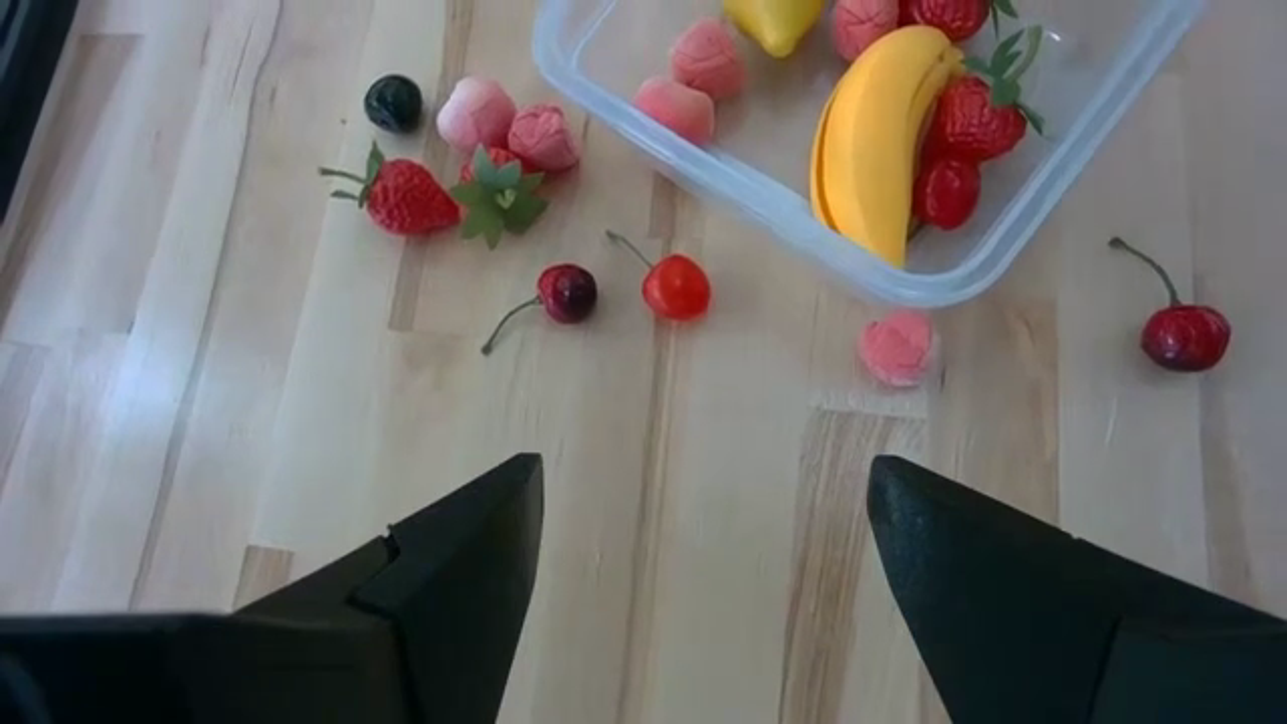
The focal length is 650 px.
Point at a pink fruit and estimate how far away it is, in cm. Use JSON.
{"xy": [672, 103], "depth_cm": 24.8}
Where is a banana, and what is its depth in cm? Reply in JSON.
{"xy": [895, 79], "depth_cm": 22.6}
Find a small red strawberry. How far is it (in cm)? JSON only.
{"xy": [409, 204], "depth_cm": 26.6}
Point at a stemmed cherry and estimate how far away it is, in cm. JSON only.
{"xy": [676, 284], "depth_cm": 24.0}
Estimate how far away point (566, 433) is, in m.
0.254
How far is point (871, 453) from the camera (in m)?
0.233
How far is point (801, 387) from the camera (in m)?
0.243
